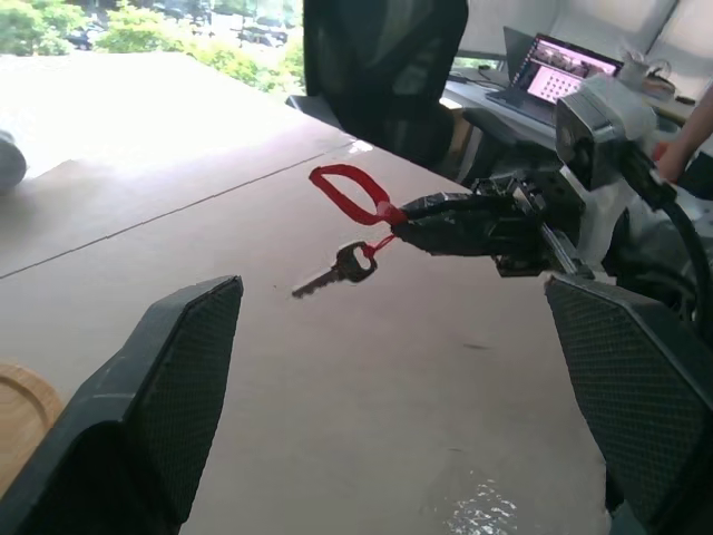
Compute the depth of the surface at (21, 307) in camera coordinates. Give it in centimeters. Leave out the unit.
27.6
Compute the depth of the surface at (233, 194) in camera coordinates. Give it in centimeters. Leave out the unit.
45.7
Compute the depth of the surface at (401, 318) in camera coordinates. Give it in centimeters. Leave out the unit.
35.6
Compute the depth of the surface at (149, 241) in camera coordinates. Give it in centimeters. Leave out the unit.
36.3
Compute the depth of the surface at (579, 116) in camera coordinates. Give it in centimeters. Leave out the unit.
22.1
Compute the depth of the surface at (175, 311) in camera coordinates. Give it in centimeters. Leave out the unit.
7.5
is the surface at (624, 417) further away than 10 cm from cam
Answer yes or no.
no
